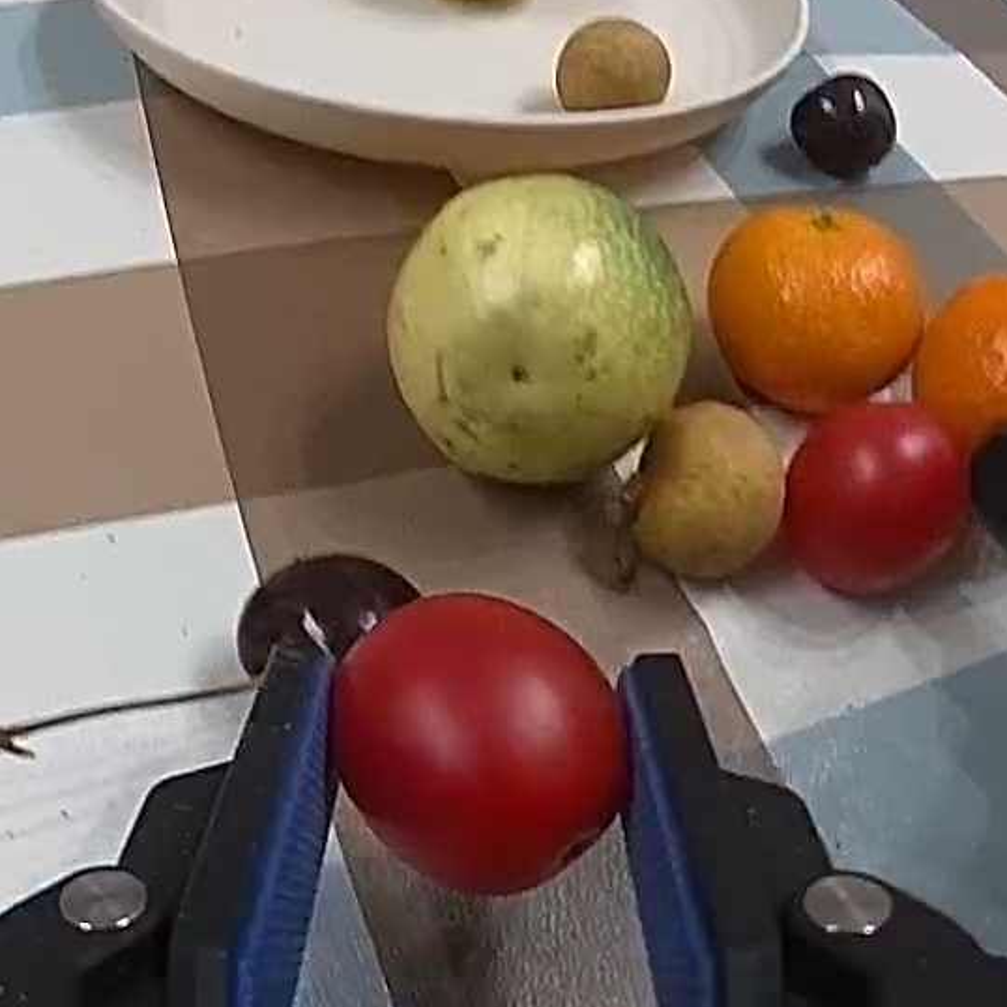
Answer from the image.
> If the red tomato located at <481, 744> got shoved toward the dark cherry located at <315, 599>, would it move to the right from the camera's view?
No.
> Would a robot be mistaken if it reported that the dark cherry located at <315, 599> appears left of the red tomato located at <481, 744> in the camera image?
No.
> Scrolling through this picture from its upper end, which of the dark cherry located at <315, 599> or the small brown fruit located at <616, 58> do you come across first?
The small brown fruit.
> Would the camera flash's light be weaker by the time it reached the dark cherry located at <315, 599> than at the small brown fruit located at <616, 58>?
No.
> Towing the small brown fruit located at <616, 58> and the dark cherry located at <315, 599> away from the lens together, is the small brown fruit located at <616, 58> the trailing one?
No.
